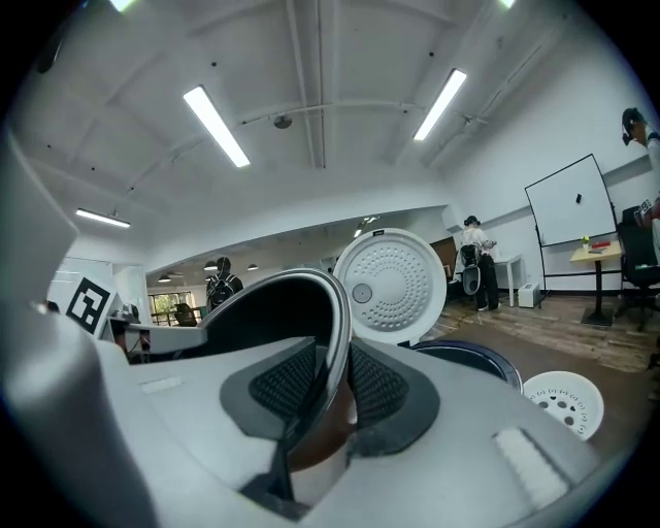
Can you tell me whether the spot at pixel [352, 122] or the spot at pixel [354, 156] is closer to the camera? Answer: That would be the spot at pixel [352, 122].
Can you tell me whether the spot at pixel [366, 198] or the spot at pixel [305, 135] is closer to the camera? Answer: That would be the spot at pixel [305, 135].
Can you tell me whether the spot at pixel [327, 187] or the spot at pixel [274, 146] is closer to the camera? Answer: That would be the spot at pixel [274, 146].
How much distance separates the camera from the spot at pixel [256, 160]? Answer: Somewhere near 2.50 metres.
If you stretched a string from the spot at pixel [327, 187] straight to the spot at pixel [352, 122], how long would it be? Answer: Roughly 1.27 metres in a straight line.
